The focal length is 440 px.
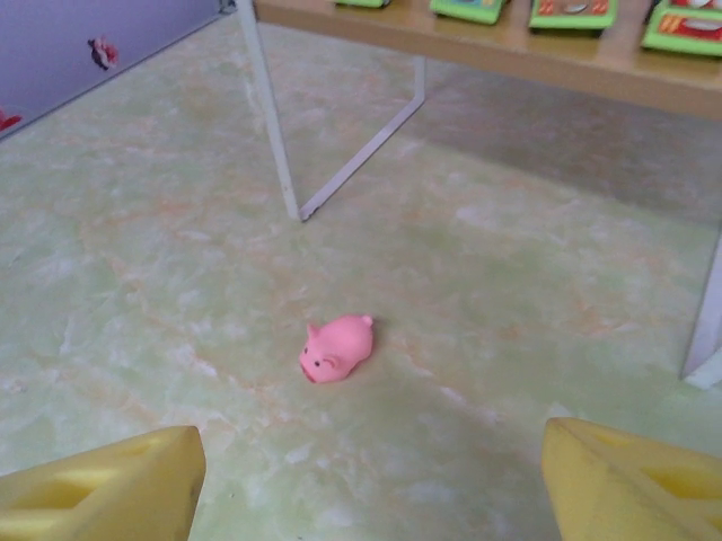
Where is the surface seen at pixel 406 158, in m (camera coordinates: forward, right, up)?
(0.394, 0.038, 0.101)

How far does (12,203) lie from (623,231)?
0.519 meters

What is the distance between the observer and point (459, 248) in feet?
1.059

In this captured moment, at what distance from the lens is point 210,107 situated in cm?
47.6

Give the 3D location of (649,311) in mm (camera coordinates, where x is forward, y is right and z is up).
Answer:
(278, 182, -26)

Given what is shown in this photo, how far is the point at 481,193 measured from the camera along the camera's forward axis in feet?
1.173

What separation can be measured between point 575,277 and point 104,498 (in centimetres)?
29.8

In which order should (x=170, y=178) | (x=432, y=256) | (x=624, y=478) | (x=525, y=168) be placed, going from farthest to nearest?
(x=170, y=178) > (x=525, y=168) > (x=432, y=256) > (x=624, y=478)

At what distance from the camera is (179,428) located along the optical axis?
0.298 ft

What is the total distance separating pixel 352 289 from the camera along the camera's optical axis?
1.009 ft

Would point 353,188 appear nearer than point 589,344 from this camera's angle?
No

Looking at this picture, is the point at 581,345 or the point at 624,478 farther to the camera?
the point at 581,345

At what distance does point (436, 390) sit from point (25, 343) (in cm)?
28.0

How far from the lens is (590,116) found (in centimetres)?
41.0

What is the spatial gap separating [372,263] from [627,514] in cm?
26.1

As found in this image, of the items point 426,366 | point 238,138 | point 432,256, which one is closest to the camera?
point 426,366

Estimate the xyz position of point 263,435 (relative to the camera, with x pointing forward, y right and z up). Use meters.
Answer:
(0.248, -0.057, -0.093)

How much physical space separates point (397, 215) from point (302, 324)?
11.8 cm

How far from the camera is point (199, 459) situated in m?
0.094

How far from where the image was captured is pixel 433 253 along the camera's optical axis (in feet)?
1.056

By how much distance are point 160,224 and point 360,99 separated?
238 millimetres

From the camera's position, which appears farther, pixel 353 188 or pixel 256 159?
pixel 256 159

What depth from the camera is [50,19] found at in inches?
21.62
